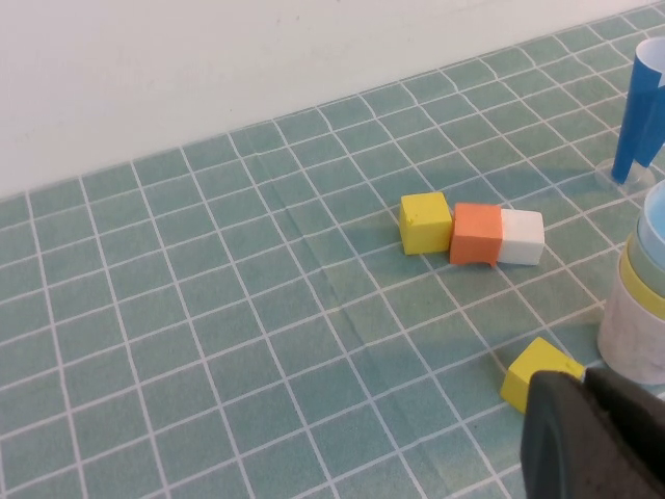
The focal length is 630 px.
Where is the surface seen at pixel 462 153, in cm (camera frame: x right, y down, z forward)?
(12.2, -9.9, 60.4)

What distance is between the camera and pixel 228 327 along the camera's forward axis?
0.481 m

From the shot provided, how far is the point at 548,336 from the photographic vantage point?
46.5cm

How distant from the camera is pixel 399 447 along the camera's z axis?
0.414 m

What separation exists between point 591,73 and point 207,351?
0.504 metres

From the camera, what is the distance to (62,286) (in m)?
0.513

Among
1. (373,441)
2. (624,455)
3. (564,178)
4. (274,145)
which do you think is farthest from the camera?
(274,145)

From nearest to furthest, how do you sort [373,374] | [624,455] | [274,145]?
[624,455] → [373,374] → [274,145]

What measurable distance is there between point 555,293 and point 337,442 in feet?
0.676

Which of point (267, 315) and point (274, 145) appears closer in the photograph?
point (267, 315)

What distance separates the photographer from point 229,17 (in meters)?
0.562

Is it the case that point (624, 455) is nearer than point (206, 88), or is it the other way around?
point (624, 455)

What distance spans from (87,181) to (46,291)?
130 mm

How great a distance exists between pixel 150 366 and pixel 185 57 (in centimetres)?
28.0

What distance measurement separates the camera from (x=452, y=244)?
496 millimetres

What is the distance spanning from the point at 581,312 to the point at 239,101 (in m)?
0.369

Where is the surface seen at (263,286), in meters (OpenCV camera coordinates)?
(-0.057, 0.024, 0.505)

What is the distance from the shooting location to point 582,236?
0.528 metres

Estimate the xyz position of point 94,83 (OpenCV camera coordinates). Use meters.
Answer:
(-0.208, -0.150, 0.551)

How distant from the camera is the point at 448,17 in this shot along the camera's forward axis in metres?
0.661

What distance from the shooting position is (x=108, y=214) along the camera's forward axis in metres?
0.566

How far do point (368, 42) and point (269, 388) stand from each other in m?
0.373

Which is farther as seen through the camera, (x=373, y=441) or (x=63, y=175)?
(x=63, y=175)
